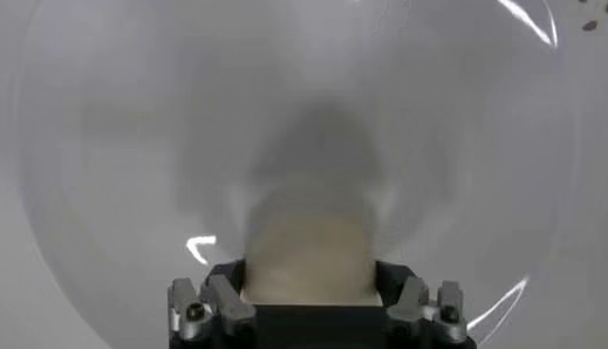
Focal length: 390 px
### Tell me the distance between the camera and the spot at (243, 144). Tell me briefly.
About 23.7 centimeters from the camera.

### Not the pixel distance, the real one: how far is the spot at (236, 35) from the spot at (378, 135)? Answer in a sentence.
They're about 10.6 centimeters apart.

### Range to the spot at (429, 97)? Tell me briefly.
24.4 centimeters.

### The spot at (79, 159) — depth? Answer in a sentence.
It's roughly 22.0 centimeters from the lens.

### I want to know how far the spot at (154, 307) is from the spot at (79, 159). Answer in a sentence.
I'd say 9.7 centimeters.

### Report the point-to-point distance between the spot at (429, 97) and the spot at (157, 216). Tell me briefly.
~18.2 centimeters

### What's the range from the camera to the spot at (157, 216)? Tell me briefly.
Approximately 23.1 centimeters.

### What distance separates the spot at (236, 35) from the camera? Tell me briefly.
23.3 centimeters from the camera.

